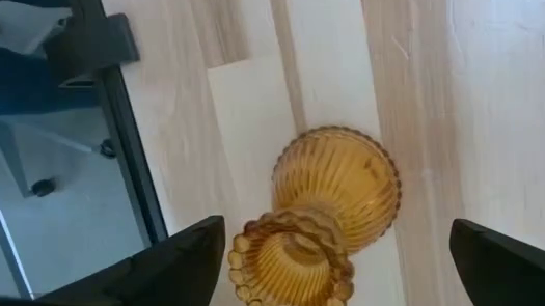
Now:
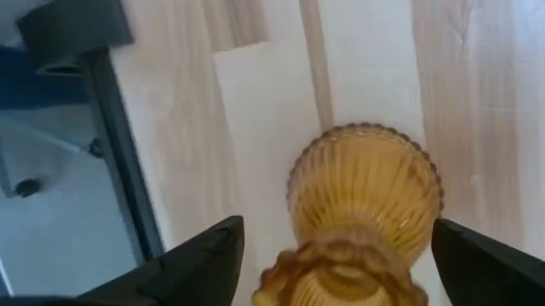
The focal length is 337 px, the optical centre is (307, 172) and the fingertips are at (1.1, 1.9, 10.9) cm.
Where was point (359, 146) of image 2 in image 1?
[326, 145]
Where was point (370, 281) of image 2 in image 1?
[321, 249]
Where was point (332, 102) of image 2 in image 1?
[305, 108]
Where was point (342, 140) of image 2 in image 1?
[312, 141]
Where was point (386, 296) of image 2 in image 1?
[328, 265]
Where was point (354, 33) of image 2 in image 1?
[320, 52]
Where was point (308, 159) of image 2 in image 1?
[286, 157]
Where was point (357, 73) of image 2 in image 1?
[324, 84]
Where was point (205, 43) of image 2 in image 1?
[199, 61]
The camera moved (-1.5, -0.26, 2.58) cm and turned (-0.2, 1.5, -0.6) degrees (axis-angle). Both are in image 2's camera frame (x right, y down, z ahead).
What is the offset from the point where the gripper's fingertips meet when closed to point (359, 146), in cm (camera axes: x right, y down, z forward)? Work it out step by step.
Match in image 1: (326, 145)
Lens distortion: small
Corrected for the turn = (326, 145) rotated by (0.2, -1.5, 0.6) degrees = (317, 144)
Shift in x = 317 - 359 = -42 px
Pixels from centre = 317 - 307 = 10 px
Depth = (focal length · move right - pixels from centre · move ahead) / shift = (337 · (-1.5) - 10 · 2.58) / (-42) = (-505.5 - 25.8) / (-42) = -531.3 / (-42) = 12.6 cm
Right of the camera = (x - centre x) · depth / focal length = (359 - 307) · 12.6 / 337 = 1.9 cm
Down from the camera = (y - centre y) · depth / focal length = (146 - 172) · 12.6 / 337 = -1.0 cm
From the fingertips = (right, down, depth) - fingertips = (1.9, -1.0, 12.6) - (1.1, 1.9, 10.9) = (0.8, -2.9, 1.7) cm
Between the fingers? no
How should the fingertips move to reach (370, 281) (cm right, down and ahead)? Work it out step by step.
Match in image 1: (321, 249)
Lens distortion: small
Corrected for the turn = (321, 249) rotated by (0.2, -1.5, 0.6) degrees = (311, 248)
Shift in x = 311 - 370 = -59 px
Pixels from centre = 311 - 307 = 4 px
Depth = (focal length · move right - pixels from centre · move ahead) / shift = (337 · (-1.5) - 4 · 2.58) / (-59) = (-505.5 - 10.32) / (-59) = -515.82 / (-59) = 8.7 cm
Right of the camera = (x - centre x) · depth / focal length = (370 - 307) · 8.7 / 337 = 1.6 cm
Down from the camera = (y - centre y) · depth / focal length = (281 - 172) · 8.7 / 337 = 2.8 cm
From the fingertips = (right, down, depth) - fingertips = (1.6, 2.8, 8.7) - (1.1, 1.9, 10.9) = (0.5, 0.9, -2.2) cm
Between the fingers? yes
